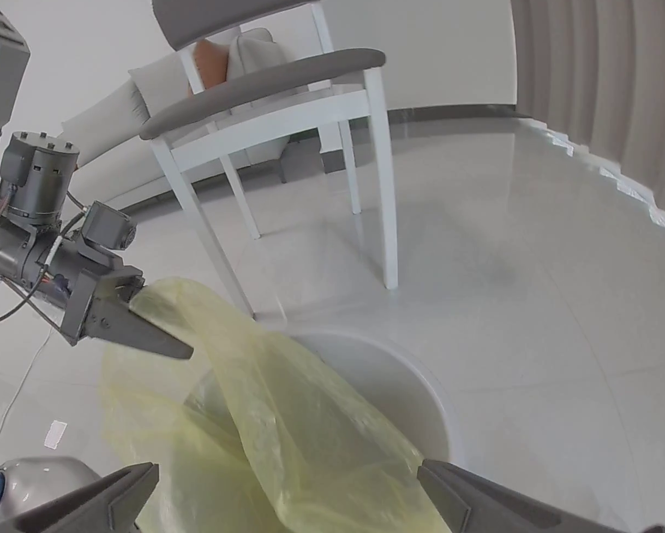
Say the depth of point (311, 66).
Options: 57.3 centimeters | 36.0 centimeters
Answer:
36.0 centimeters
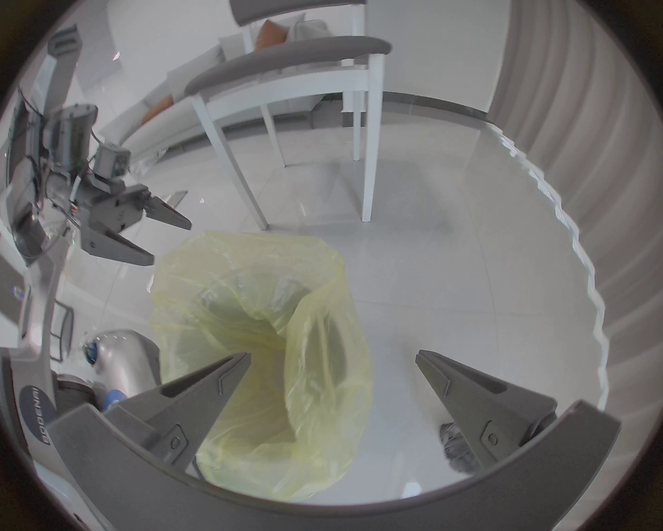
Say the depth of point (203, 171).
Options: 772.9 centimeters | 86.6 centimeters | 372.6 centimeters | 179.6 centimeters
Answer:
86.6 centimeters
